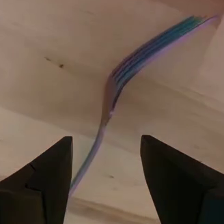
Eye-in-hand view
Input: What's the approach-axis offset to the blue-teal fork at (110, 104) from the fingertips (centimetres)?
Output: 1.7
